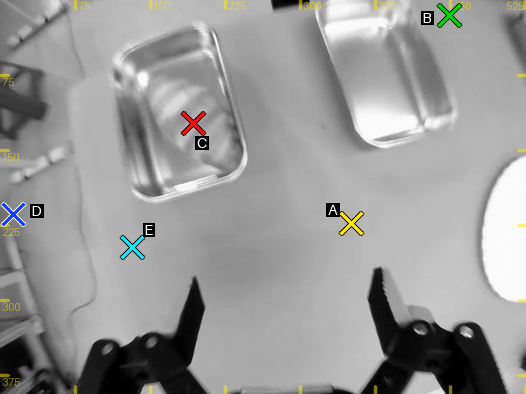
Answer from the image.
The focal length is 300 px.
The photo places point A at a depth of 342 millimetres.
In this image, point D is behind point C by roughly 985 millimetres.
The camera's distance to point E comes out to 354 millimetres.
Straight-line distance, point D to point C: 1688 millimetres.
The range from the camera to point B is 320 millimetres.
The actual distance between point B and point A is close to 350 millimetres.
